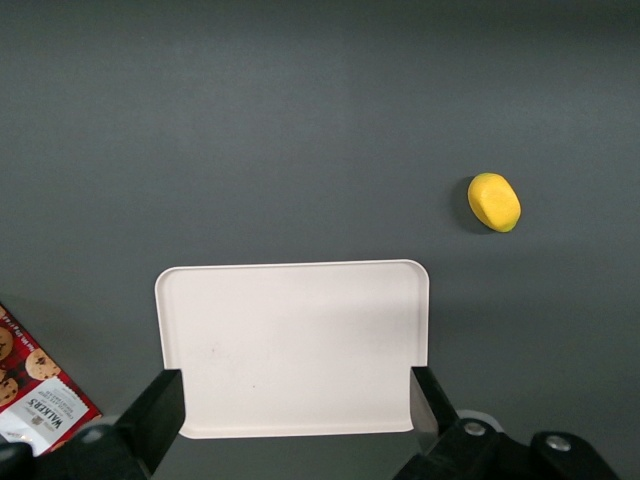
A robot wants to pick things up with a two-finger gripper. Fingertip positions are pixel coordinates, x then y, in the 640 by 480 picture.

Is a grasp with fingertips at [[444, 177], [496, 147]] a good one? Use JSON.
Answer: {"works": false, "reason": "misses"}

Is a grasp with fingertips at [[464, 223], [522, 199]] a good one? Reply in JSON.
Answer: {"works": true}

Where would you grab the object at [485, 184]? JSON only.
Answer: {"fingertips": [[465, 217], [513, 187]]}

